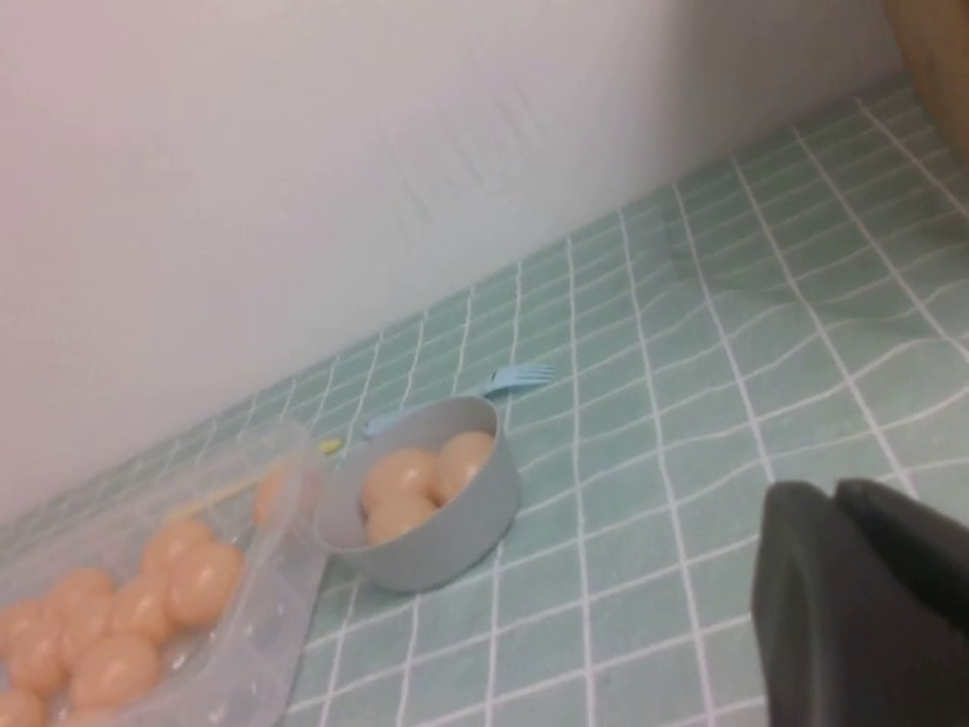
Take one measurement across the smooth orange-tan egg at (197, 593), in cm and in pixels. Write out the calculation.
Real span ≈ 5.2 cm
Opposite edges: (185, 625), (218, 542)
Span in pixels = √((218 − 185)² + (625 − 542)²) = 89 px
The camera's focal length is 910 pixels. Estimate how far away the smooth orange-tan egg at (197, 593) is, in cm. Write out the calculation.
Depth = focal length × real span / span in pixels = 910 × 5.2 / 89 = 53.2 cm
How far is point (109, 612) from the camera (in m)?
0.58
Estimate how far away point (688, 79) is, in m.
0.72
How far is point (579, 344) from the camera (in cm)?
61.6
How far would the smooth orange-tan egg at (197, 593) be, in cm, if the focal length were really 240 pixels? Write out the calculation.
Depth = focal length × real span / span in pixels = 240 × 5.2 / 89 = 14.0 cm
